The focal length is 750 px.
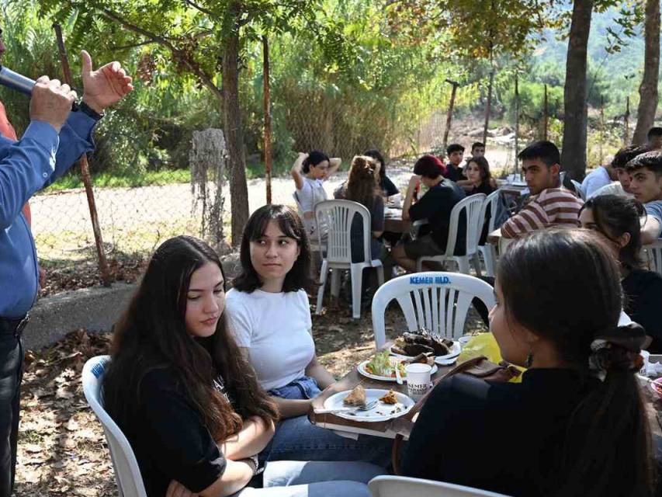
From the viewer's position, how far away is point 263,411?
2485mm

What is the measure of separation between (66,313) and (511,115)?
3005cm

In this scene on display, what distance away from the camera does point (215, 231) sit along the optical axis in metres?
6.75

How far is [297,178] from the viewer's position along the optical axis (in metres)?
7.43

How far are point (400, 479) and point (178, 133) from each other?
15515 mm

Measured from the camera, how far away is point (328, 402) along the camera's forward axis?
8.27ft

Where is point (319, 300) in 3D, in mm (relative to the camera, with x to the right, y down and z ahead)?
(-107, 473, 6760)

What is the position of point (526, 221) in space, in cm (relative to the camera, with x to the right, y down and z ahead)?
(137, -19, 537)

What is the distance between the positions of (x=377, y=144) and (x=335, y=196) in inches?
417

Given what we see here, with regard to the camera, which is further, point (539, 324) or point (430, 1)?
point (430, 1)

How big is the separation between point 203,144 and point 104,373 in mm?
4440

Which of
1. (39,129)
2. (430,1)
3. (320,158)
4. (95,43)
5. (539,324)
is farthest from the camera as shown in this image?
(430,1)

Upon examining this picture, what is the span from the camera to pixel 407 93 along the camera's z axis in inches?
735

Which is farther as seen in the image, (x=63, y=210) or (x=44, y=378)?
(x=63, y=210)

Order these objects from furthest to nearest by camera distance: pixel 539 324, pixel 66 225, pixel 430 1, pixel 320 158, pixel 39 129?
pixel 430 1 → pixel 66 225 → pixel 320 158 → pixel 39 129 → pixel 539 324

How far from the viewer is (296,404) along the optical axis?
2841 mm

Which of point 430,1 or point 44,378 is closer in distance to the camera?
point 44,378

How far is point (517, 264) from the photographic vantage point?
1639 mm

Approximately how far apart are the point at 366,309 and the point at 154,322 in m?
4.91

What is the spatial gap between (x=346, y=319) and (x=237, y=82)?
2.38 m

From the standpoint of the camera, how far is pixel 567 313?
1601 mm

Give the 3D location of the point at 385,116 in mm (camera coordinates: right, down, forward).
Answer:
(1283, -3128, 17924)

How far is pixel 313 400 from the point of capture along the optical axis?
2.59 metres
